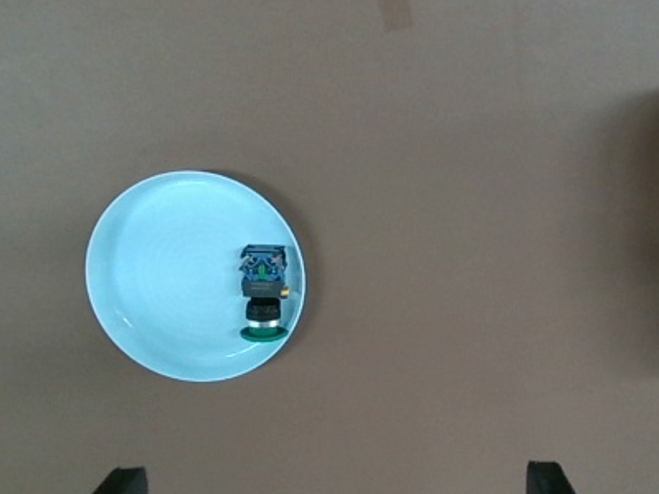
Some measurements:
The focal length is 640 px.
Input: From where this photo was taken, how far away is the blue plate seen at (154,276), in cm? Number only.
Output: 57.0
